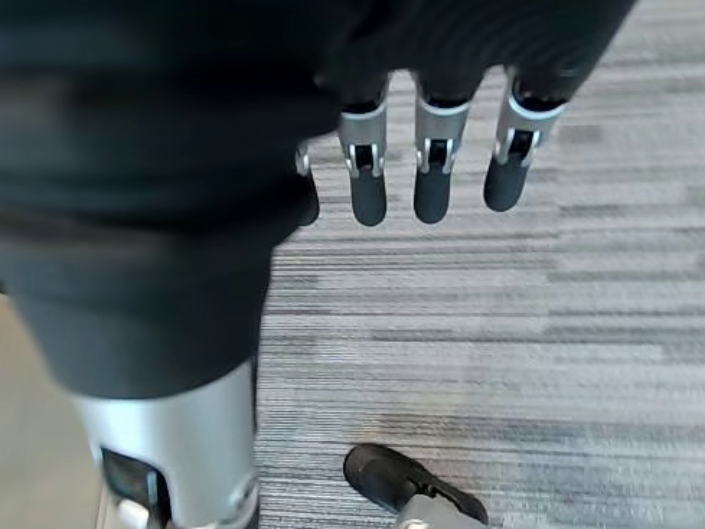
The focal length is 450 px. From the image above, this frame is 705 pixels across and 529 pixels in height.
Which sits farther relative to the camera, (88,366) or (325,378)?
(325,378)

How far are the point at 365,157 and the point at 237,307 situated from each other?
107mm

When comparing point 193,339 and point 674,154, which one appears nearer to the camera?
point 193,339

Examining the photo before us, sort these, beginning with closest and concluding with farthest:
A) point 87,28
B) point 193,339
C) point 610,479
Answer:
point 87,28, point 193,339, point 610,479

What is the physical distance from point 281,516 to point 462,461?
23.4 cm

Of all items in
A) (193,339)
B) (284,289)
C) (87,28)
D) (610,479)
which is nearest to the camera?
(87,28)

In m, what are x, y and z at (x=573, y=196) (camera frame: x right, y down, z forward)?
(0.280, -0.084, 0.593)

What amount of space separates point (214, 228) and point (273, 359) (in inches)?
22.21

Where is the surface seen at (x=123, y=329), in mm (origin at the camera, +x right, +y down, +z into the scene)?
(-33, 10, 65)

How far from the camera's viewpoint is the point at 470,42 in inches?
2.67

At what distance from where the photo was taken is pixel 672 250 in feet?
1.82

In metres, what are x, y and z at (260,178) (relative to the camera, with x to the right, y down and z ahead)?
(-0.013, -0.012, 0.063)

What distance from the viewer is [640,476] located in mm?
490

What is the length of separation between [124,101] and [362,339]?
55.3 cm

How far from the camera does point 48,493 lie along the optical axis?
0.30m

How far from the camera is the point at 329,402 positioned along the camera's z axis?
22.46 inches

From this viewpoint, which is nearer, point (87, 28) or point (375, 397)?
point (87, 28)

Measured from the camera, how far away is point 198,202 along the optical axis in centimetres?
5.8

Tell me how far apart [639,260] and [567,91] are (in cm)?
54.0

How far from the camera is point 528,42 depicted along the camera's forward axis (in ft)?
0.23

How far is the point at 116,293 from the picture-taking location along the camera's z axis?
0.197ft

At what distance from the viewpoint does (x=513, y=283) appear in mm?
575

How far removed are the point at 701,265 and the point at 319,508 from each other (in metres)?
0.54
